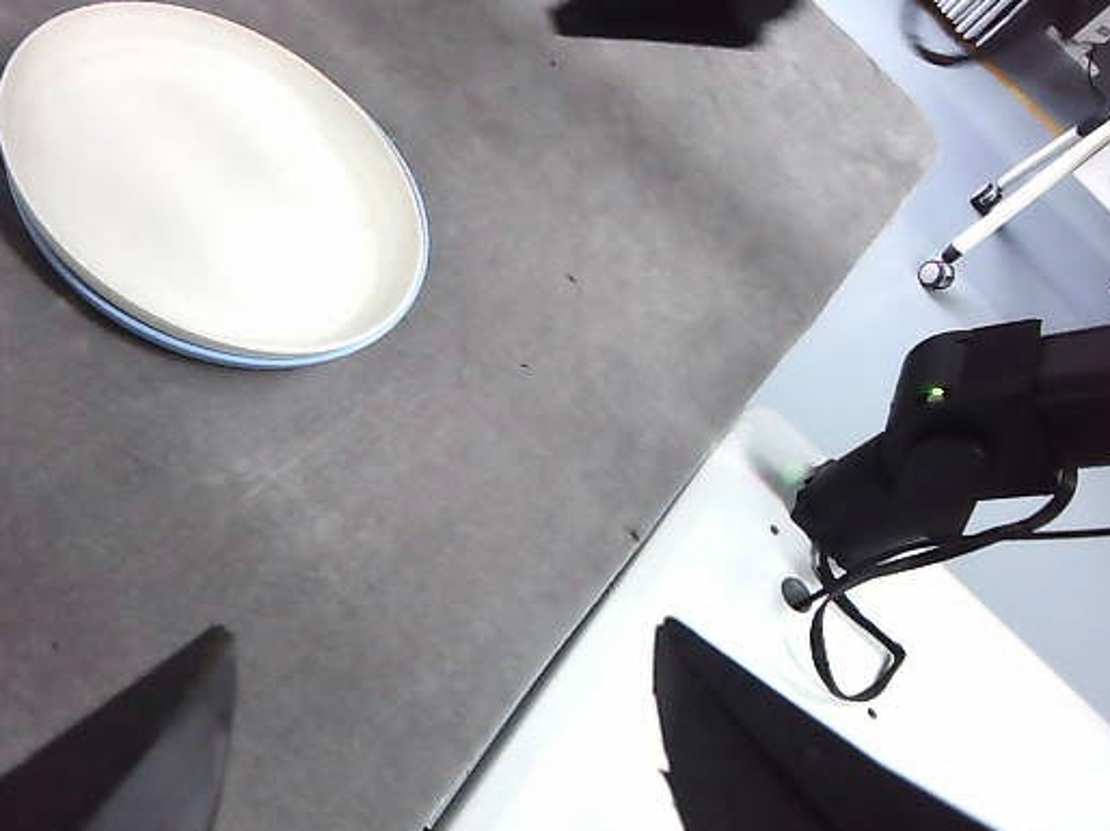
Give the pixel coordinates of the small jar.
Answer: No small jar in view, so I can't say.
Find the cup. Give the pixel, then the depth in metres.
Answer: This photo doesn't show any cup.
